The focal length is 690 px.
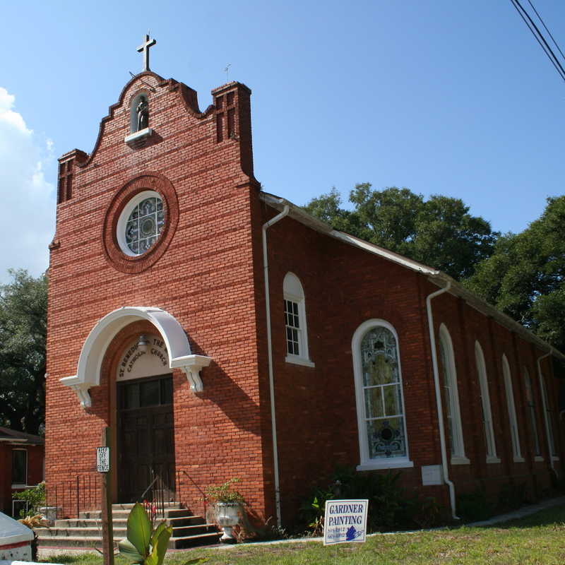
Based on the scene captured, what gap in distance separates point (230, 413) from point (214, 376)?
0.83m

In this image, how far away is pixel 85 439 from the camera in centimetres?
1496

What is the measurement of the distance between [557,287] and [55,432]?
23542 mm

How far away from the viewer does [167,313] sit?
14188 millimetres

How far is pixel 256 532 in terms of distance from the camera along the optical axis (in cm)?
1216

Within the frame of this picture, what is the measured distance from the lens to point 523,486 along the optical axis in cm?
1773

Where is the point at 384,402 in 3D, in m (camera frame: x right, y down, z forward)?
(2.15, 2.54, 14.62)

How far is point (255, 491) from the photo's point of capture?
40.7 feet

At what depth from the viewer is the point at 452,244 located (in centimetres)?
3875

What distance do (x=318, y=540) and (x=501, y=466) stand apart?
26.1ft

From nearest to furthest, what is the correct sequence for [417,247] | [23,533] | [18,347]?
[23,533] < [18,347] < [417,247]

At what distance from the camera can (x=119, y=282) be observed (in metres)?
15.4

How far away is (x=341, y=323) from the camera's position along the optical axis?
15.3m

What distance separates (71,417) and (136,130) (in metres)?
6.79

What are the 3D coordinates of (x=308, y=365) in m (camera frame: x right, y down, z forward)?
(0.54, 1.75, 14.60)

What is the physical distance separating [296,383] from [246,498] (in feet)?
8.49

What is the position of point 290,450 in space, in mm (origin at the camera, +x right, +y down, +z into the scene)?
(157, 3240, 13398)

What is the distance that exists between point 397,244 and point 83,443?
92.5 feet

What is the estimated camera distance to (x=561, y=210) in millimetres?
31125

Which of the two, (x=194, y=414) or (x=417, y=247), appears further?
(x=417, y=247)

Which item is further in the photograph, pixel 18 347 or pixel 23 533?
pixel 18 347

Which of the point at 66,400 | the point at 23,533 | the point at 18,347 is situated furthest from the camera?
the point at 18,347
